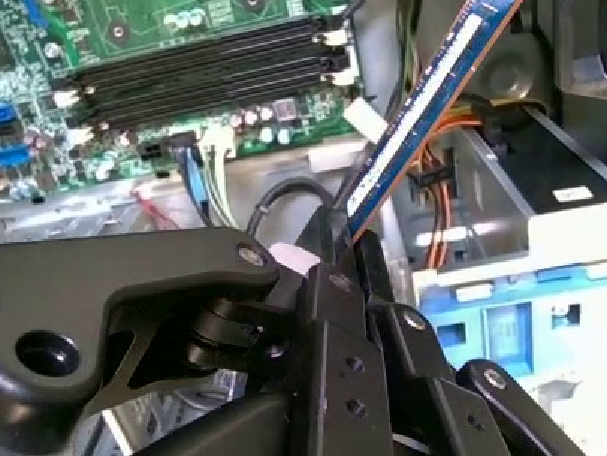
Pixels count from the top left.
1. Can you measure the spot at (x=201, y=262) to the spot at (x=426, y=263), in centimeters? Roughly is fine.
approx. 28 cm
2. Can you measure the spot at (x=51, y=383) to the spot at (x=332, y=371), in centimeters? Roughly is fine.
approx. 4 cm
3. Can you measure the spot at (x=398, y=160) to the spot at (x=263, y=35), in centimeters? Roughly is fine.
approx. 19 cm
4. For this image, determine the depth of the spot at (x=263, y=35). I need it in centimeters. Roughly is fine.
approx. 32 cm
